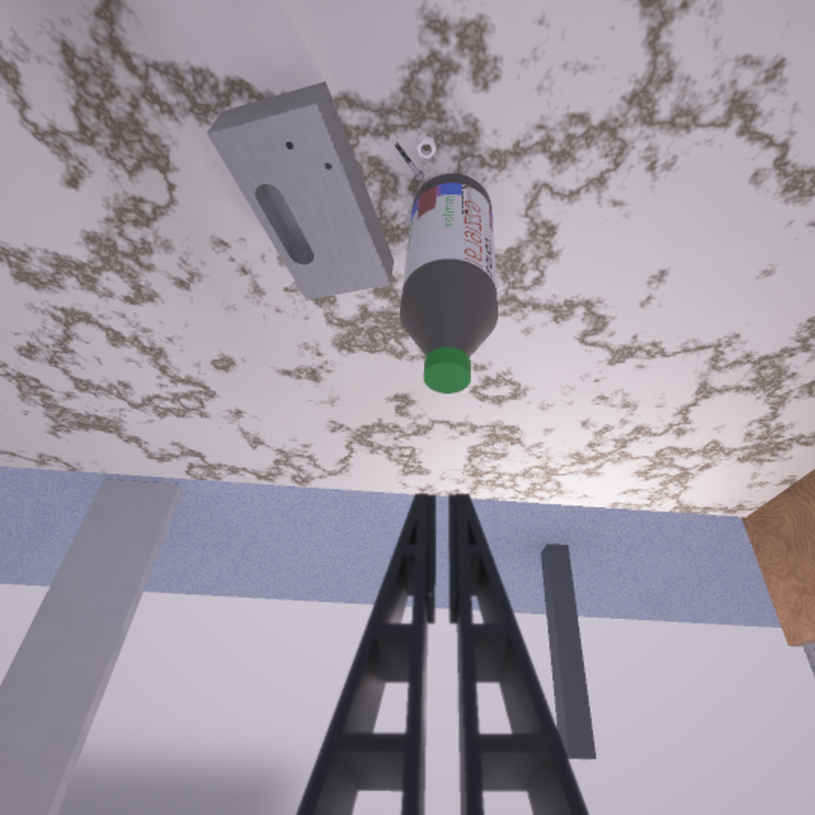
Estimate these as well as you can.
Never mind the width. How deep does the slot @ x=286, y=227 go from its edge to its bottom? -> about 21 millimetres
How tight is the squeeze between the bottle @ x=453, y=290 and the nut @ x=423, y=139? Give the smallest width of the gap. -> about 18 millimetres
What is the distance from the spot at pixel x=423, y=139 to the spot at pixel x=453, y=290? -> about 138 millimetres
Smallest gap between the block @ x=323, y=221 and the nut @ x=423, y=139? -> about 51 millimetres
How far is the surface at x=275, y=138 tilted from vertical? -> about 90 degrees
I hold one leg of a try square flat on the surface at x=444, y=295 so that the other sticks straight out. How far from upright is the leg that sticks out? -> about 60 degrees
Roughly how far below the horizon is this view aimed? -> about 37 degrees
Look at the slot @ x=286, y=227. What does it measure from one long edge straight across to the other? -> about 22 millimetres
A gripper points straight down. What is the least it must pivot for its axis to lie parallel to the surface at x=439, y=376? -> about 90 degrees
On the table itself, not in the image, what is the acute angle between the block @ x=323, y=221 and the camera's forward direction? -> about 20 degrees
